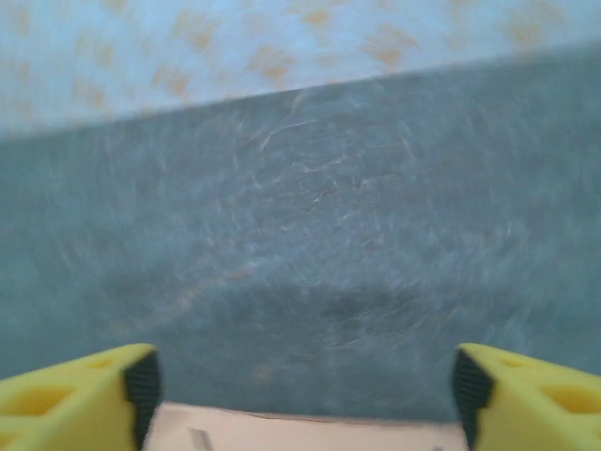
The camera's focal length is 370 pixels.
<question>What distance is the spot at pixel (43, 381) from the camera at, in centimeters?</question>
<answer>7.1 centimeters from the camera.</answer>
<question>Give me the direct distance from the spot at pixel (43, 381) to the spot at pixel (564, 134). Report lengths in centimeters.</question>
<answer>Close to 42.0 centimeters.</answer>
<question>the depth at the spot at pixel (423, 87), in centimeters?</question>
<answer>Approximately 41.8 centimeters.</answer>
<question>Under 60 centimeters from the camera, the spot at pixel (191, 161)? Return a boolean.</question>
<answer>true</answer>
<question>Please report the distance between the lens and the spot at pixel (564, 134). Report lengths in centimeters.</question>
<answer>Depth: 34.4 centimeters.</answer>
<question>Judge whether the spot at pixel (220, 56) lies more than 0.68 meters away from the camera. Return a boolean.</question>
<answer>false</answer>
